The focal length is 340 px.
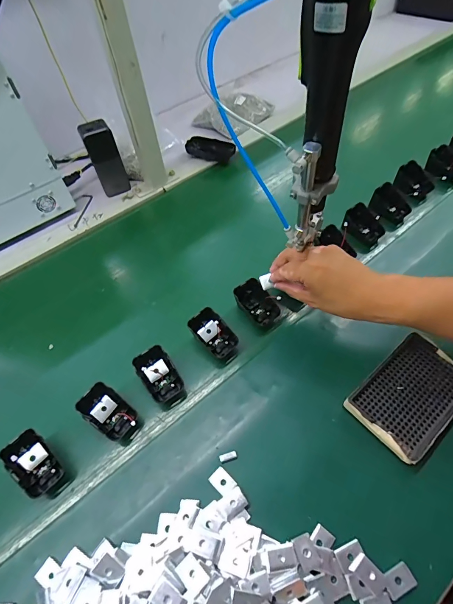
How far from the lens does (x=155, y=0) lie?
2.774ft

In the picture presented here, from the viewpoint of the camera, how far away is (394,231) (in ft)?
1.94

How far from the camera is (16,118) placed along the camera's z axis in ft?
1.70

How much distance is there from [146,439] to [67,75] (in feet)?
2.47

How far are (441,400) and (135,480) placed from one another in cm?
37.3

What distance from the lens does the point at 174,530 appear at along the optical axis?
34.6 cm

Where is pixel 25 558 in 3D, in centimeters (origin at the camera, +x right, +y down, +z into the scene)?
(-21.0, 26.8, 35.2)

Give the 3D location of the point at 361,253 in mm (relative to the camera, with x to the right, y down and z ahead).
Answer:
(231, -83, 578)

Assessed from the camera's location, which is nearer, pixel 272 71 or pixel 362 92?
pixel 272 71

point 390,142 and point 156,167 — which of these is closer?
point 156,167

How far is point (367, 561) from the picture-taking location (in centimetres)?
33.1

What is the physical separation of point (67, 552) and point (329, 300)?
390mm

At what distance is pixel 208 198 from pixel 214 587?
1.954 feet

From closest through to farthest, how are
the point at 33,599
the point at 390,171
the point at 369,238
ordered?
the point at 33,599 → the point at 369,238 → the point at 390,171

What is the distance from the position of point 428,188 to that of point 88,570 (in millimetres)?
749

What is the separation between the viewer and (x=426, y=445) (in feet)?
1.23

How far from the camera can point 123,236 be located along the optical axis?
0.63 meters

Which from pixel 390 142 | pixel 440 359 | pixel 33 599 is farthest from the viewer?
pixel 390 142

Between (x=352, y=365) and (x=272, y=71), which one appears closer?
(x=352, y=365)

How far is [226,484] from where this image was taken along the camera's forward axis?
0.37 m

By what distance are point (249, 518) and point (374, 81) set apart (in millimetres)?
1311

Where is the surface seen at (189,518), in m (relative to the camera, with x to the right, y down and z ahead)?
(-0.038, 0.226, 0.354)

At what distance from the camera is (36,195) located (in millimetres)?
601
